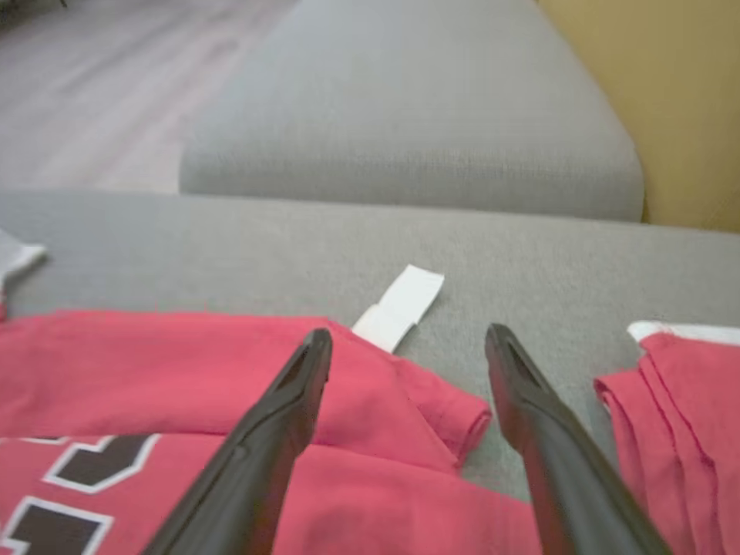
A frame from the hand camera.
Operator: Which is the far one, the point at (x=280, y=59) or the point at (x=166, y=76)?
Robot: point at (x=166, y=76)
Operator: Depth to the point at (x=15, y=403), please. Answer in inches. Digits only.
Robot: 6.5
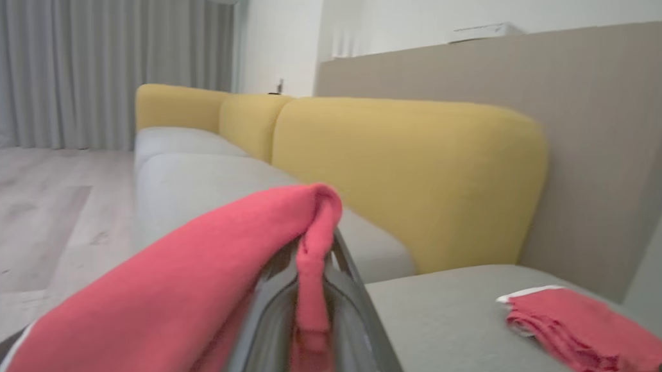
Operator: Which is the far one, the point at (x=33, y=63) or the point at (x=545, y=72)?
Robot: point at (x=33, y=63)
Operator: Depth to the point at (x=601, y=104), please. Answer in inches. Digits only.
Robot: 29.3
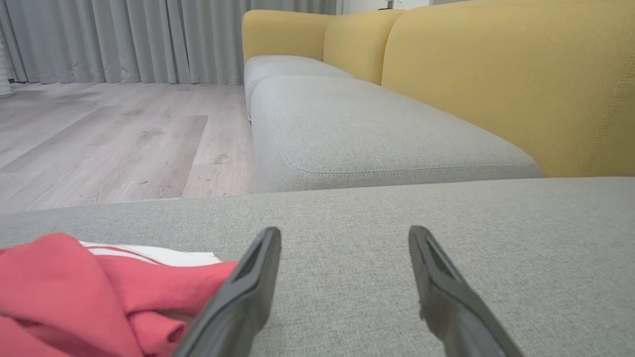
Operator: Which is the far one, the point at (x=540, y=273) or the point at (x=116, y=96)?
Robot: point at (x=116, y=96)
Operator: Depth to the point at (x=486, y=319), please. Answer in inches. Digits only.
Robot: 2.5
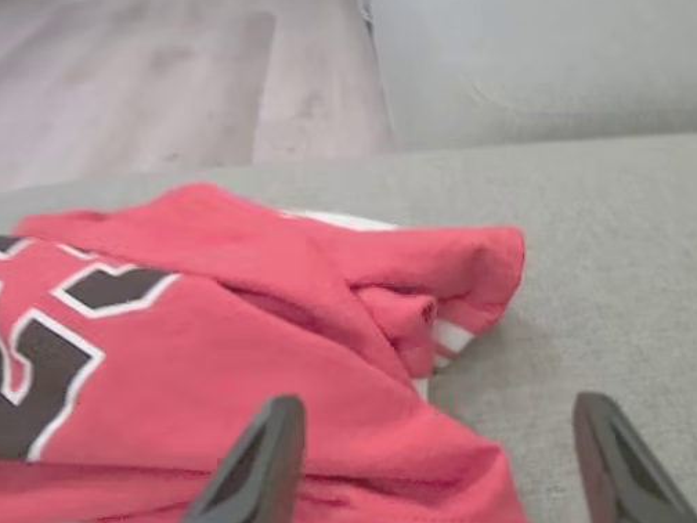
Operator: Which is the far one, the point at (x=577, y=202) or the point at (x=93, y=271)?
Robot: point at (x=577, y=202)
Operator: Depth to the point at (x=104, y=395), please. Answer in inches. Digits only.
Robot: 7.1
